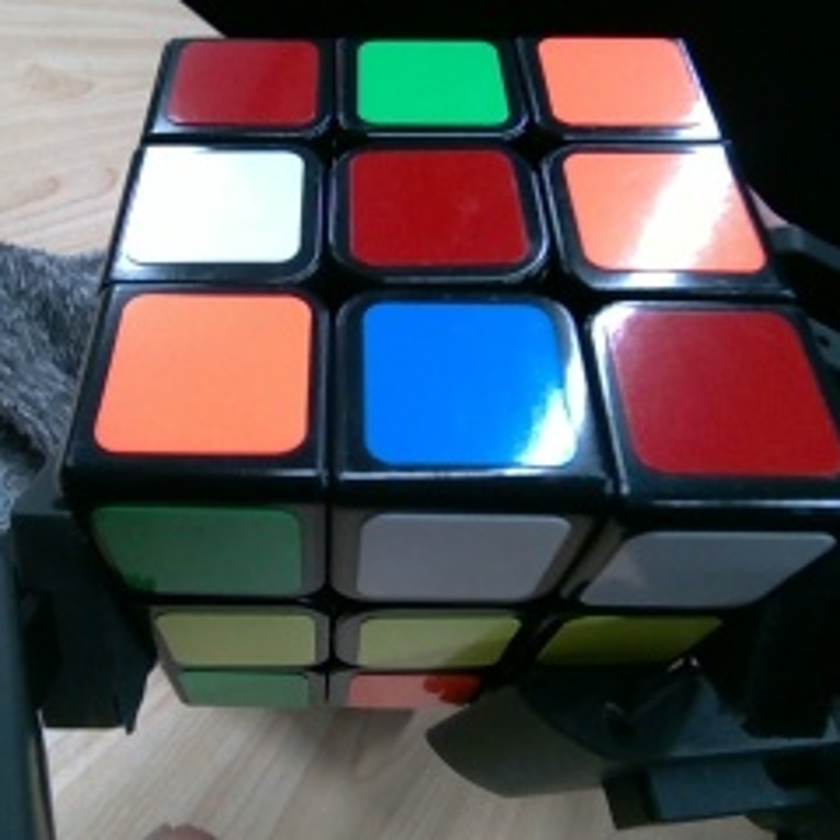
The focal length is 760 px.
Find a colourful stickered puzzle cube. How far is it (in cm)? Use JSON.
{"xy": [463, 453], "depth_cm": 6.0}
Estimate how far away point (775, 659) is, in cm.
7.0
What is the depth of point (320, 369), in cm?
6.4
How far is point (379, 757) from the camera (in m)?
0.198
